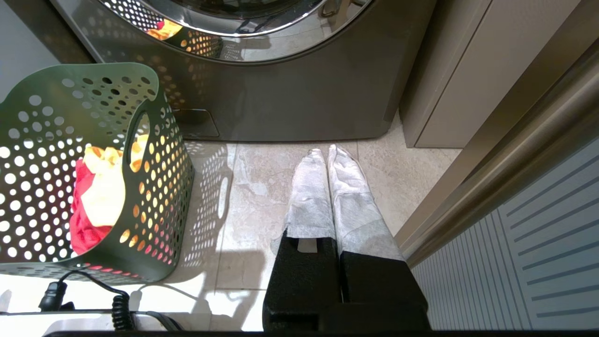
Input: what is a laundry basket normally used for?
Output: It's for holding and carrying clothes.
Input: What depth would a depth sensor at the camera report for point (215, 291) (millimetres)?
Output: 659
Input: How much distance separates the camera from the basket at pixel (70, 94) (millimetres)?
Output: 621
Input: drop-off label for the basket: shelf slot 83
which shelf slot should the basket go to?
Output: Slot 83
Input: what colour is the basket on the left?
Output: Dark green
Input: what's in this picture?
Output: A gripper points down at a tiled floor in front of a front-loading machine, with a perforated basket holding some cloth on the left.
